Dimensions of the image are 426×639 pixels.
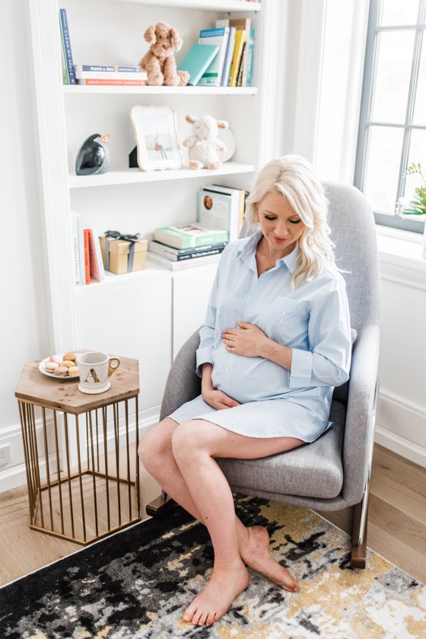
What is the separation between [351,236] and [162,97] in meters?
0.95

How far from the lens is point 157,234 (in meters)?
2.58

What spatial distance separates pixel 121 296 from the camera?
2.33 metres

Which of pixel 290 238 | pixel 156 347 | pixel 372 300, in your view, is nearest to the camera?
pixel 290 238

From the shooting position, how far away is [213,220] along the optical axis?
267 cm

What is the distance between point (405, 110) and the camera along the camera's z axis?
2592 mm

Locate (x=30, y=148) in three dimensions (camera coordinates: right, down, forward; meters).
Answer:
(-0.57, -0.53, 2.00)

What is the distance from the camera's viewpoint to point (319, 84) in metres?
2.50

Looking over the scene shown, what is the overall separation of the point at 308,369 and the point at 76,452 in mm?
1043

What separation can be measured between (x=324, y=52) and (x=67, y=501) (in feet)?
6.27

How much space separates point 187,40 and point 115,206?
691mm

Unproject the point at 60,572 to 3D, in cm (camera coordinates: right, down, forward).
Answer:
(-44, 73, 185)

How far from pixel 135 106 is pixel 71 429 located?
1196 millimetres

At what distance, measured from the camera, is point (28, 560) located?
6.27 ft

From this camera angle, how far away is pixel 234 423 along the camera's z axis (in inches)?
67.7

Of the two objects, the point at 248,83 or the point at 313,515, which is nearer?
the point at 313,515

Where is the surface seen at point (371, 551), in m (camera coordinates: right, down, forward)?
(0.49, 0.71, 1.96)

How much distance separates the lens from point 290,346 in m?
1.82

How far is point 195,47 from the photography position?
2.42m

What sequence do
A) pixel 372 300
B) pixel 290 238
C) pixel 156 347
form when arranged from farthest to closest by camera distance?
pixel 156 347
pixel 372 300
pixel 290 238

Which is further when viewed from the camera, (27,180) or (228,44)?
(228,44)

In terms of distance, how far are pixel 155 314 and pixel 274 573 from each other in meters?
1.06
